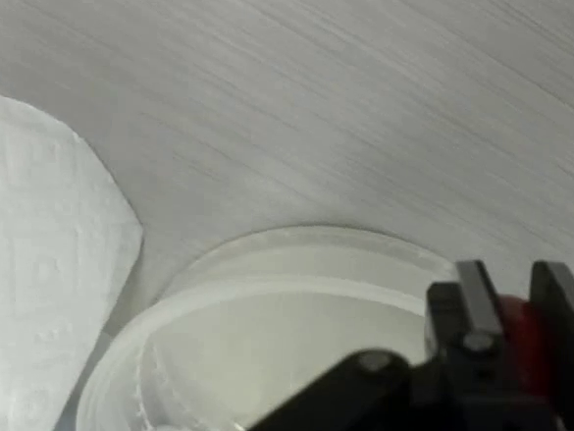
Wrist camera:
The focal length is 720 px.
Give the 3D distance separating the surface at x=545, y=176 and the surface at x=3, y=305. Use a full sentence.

distance from the surface at x=545, y=176 to the surface at x=3, y=305 is roughly 23.8cm

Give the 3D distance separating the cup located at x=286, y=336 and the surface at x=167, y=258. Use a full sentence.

The cup located at x=286, y=336 and the surface at x=167, y=258 are 8.0cm apart.

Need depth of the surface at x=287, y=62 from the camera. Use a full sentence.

Judging by eye, the surface at x=287, y=62 is 31.7cm from the camera.

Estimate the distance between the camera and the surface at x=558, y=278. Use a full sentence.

The z-distance from the camera to the surface at x=558, y=278 is 15.2cm.

